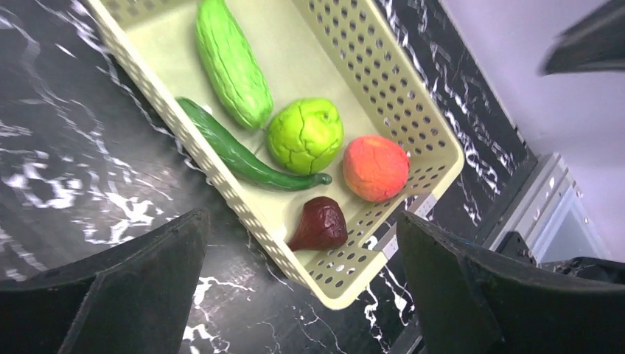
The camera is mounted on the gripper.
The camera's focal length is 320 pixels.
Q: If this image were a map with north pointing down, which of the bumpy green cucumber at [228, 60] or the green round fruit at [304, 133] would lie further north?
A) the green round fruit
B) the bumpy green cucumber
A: A) the green round fruit
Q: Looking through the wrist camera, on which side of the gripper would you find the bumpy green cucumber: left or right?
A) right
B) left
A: B) left
